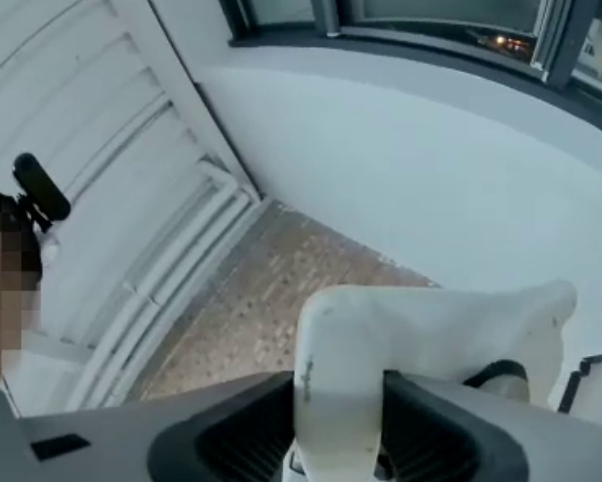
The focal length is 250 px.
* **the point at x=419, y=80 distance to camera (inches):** 24.8
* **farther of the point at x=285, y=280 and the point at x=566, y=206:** point at x=285, y=280
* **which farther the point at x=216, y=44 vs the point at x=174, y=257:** point at x=174, y=257
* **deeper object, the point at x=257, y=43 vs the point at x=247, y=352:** point at x=247, y=352
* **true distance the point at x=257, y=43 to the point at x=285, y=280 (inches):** 55.7
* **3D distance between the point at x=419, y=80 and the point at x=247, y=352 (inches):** 65.3
